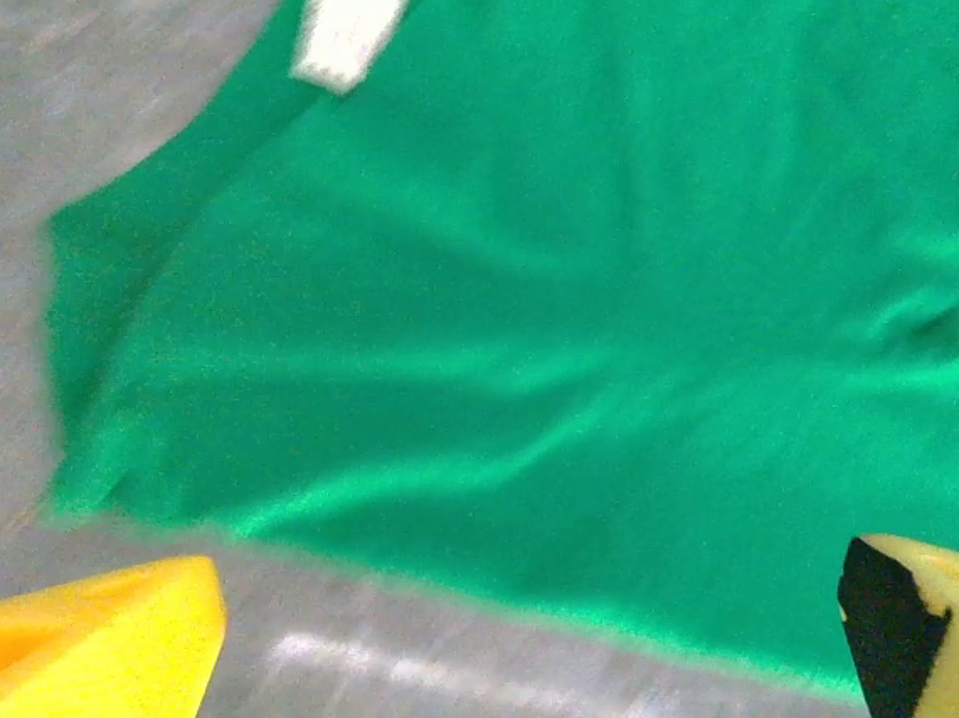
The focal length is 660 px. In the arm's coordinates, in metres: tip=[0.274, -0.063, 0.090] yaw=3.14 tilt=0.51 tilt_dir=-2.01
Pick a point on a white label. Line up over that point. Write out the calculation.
White label: pixel (345, 17)
Spot straight below the gripper: (462, 463)
Error right in the picture ≈ -0.027 m
Error up in the picture ≈ 0.113 m
Picture right, in the arm's axes = (cos(yaw), sin(yaw)) = (cos(3.14), sin(3.14)) = (-1.000, 0.002)
Picture up, in the arm's axes = (-sin(yaw), cos(yaw)) = (-0.002, -1.000)
Move = error right * picture right + error up * picture up = -0.027 * (-1.000, 0.002) + 0.113 * (-0.002, -1.000) = (0.027, -0.113) m
Goal = tip + move = (0.274, -0.063) + (0.027, -0.113) = (0.301, -0.176) m
Distance to move = sqrt(0.027^2 + (-0.113)^2) = 0.116 m
Already lined up (within 0.02 m)? 0.116 >= 0.02, so no
